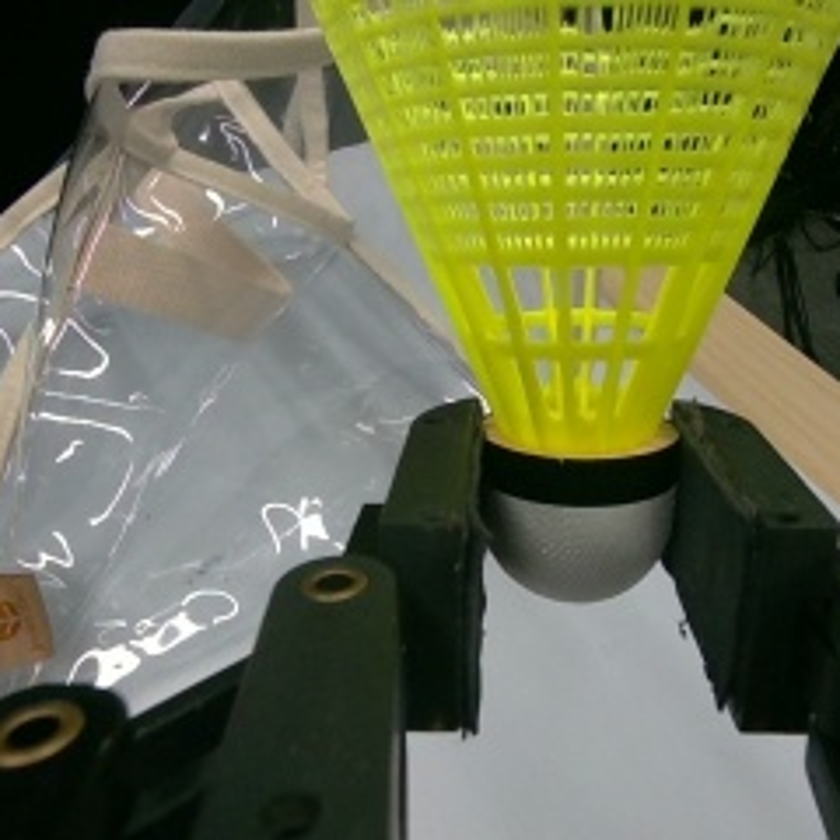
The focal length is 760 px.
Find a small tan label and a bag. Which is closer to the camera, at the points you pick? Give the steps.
Small tan label: at (15, 617), depth ≈ 25.0 cm
Bag: at (145, 379), depth ≈ 35.0 cm
Depths: 25.0 < 35.0
Closer: small tan label
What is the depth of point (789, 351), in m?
0.468
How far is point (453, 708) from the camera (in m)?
0.075
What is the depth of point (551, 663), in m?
0.292
